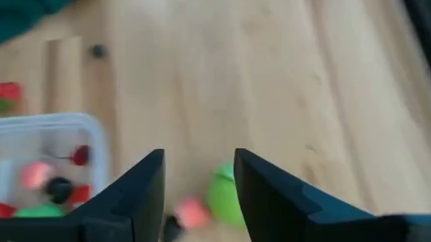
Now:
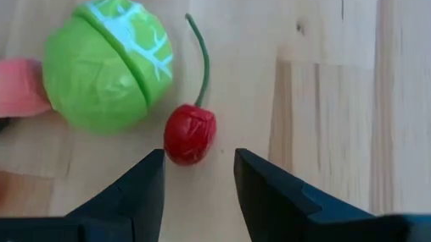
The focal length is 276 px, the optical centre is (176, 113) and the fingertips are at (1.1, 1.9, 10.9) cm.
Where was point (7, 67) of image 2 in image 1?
[191, 204]
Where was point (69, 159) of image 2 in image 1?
[219, 241]
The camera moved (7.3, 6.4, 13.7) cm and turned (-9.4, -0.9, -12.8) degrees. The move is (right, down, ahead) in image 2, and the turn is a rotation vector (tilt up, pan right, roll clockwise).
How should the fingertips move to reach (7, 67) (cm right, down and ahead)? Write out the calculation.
Match in image 1: (191, 204)
Lens distortion: small
Without the rotation = (191, 204) rotated by (9.4, 0.9, 12.8) degrees = (180, 158)
Disparity in x = 180 - 7 = 173 px
Pixels from centre = 180 - 176 = 4 px
Depth = (focal length · move right - pixels from centre · move ahead) / disparity = (276 · 7.3 - 4 · 13.7) / 173 = (2014.8 - 54.8) / 173 = 1960 / 173 = 11.3 cm
Right of the camera = (x - centre x) · depth / focal length = (7 - 176) · 11.3 / 276 = -6.9 cm
Down from the camera = (y - centre y) · depth / focal length = (67 - 113) · 11.3 / 276 = -1.9 cm
From the fingertips = (right, down, depth) - fingertips = (-6.9, -1.9, 11.3) - (1.1, 1.9, 10.9) = (-8.0, -3.8, 0.4) cm
Between the fingers? no
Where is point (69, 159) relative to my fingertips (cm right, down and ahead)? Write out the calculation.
Match in image 1: (219, 241)
Lens distortion: small
Without the rotation = (219, 241) rotated by (9.4, 0.9, 12.8) degrees = (198, 196)
Disparity in x = 198 - 69 = 129 px
Pixels from centre = 198 - 176 = 22 px
Depth = (focal length · move right - pixels from centre · move ahead) / disparity = (276 · 7.3 - 22 · 13.7) / 129 = (2014.8 - 301.4) / 129 = 1713.4 / 129 = 13.3 cm
Right of the camera = (x - centre x) · depth / focal length = (69 - 176) · 13.3 / 276 = -5.2 cm
Down from the camera = (y - centre y) · depth / focal length = (159 - 113) · 13.3 / 276 = 2.2 cm
From the fingertips = (right, down, depth) - fingertips = (-5.2, 2.2, 13.3) - (1.1, 1.9, 10.9) = (-6.3, 0.3, 2.4) cm
Between the fingers? no
